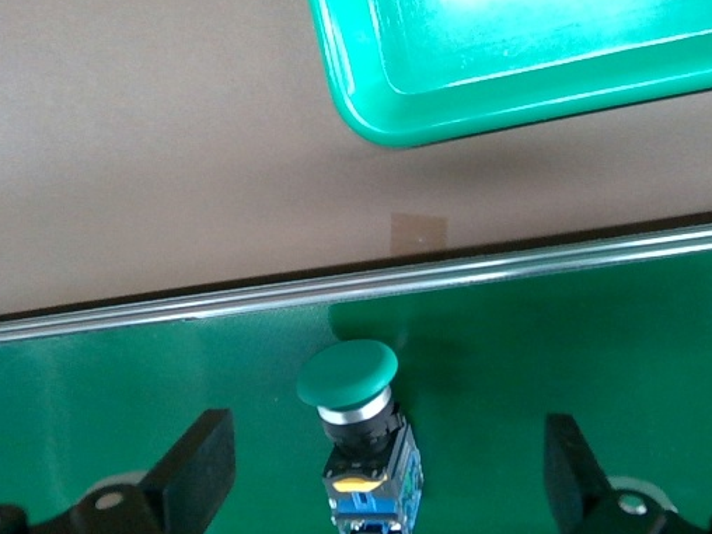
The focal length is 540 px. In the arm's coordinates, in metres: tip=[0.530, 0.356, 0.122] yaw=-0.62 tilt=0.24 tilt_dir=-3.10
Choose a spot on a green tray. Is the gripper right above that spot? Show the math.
Green tray: at (474, 14)
Going straight down, the gripper lands at: (427, 343)
Gap right in the image ≈ 0.012 m
Gap up in the image ≈ 0.130 m
Image right, in the arm's axes = (cos(yaw), sin(yaw)) = (cos(-0.62), sin(-0.62)) = (0.814, -0.581)
Image up, in the arm's axes = (-sin(yaw), cos(yaw)) = (0.581, 0.814)
Move = gap right * image right + gap up * image up = 0.012 * (0.814, -0.581) + 0.130 * (0.581, 0.814) = (0.085, 0.099) m
Target = tip + move = (0.530, 0.356) + (0.085, 0.099) = (0.615, 0.455) m
Distance to move = sqrt(0.085^2 + 0.099^2) = 0.130 m
Lined up (within 0.02 m)? 0.130 >= 0.02, so no
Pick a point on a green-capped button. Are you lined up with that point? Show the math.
Green-capped button: at (346, 374)
Going straight down, the gripper lands at: (427, 343)
Gap right in the image ≈ -0.028 m
Gap up in the image ≈ -0.006 m
Image right, in the arm's axes = (cos(yaw), sin(yaw)) = (cos(-0.62), sin(-0.62)) = (0.814, -0.581)
Image up, in the arm's axes = (-sin(yaw), cos(yaw)) = (0.581, 0.814)
Move = gap right * image right + gap up * image up = -0.028 * (0.814, -0.581) + (-0.006) * (0.581, 0.814) = (-0.026, 0.011) m
Target = tip + move = (0.530, 0.356) + (-0.026, 0.011) = (0.504, 0.367) m
Distance to move = sqrt((-0.026)^2 + 0.011^2) = 0.028 m
Lined up (within 0.02 m)? 0.028 >= 0.02, so no
